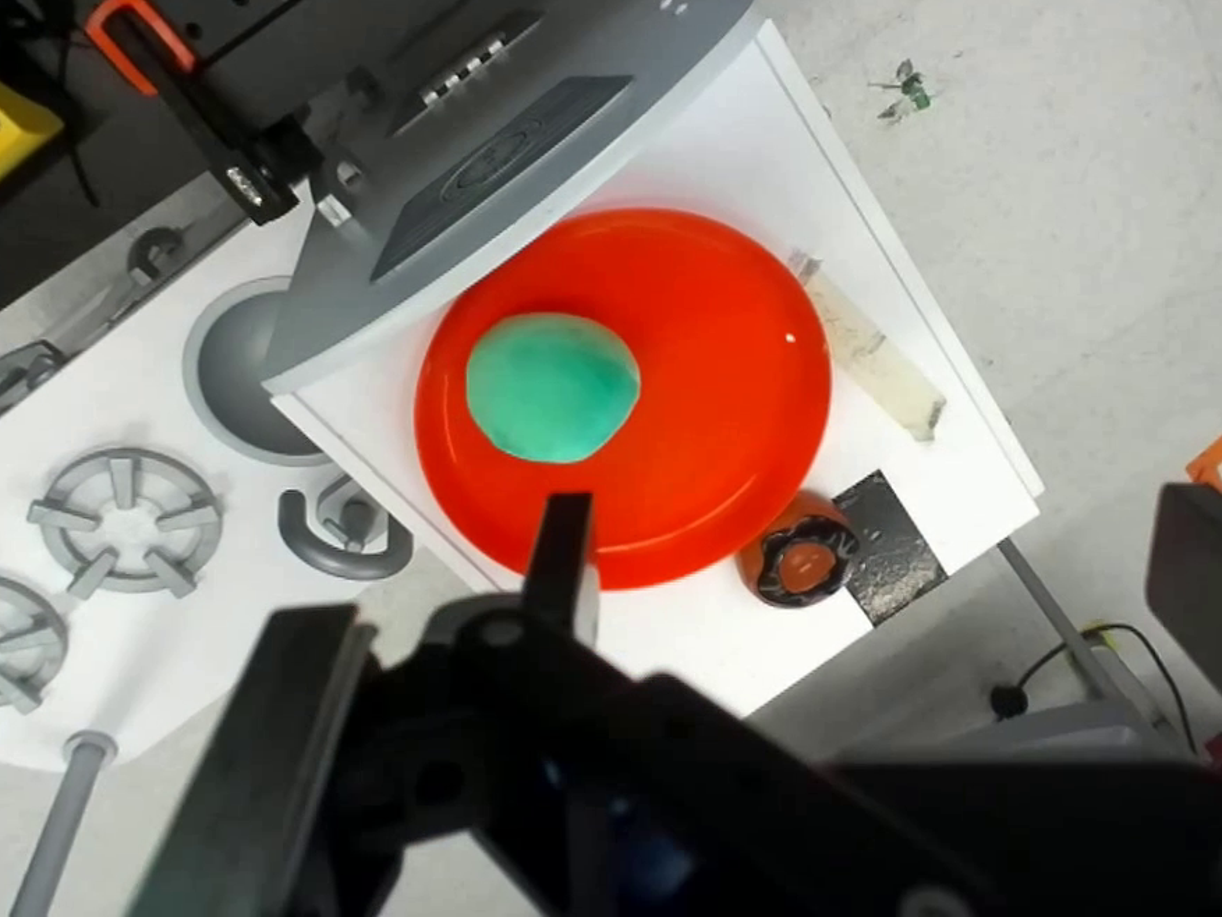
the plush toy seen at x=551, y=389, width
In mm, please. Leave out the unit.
68

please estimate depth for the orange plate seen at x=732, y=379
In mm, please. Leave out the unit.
464

